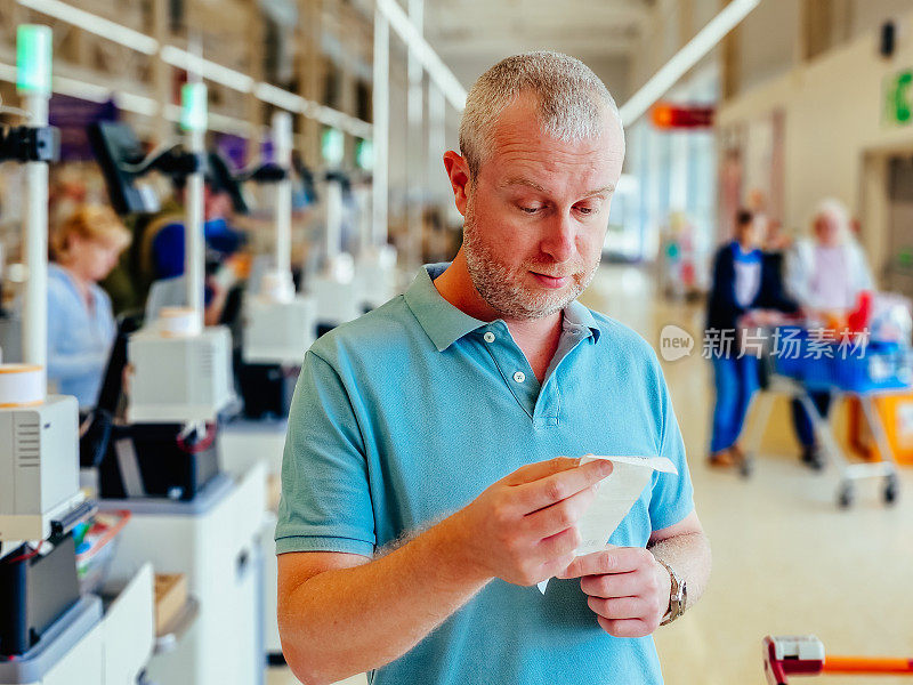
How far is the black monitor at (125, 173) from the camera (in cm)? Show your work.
Edge pixels: (108, 120), (141, 213)
Real size ≈ 24.3 cm
Size in the image = sqrt((141 - 108)^2 + (213 - 120)^2) = 99 px
Focal length ≈ 960 px
Depth = focal length * real size / size in the image = 960 * 24.3 / 99 = 235.6 cm
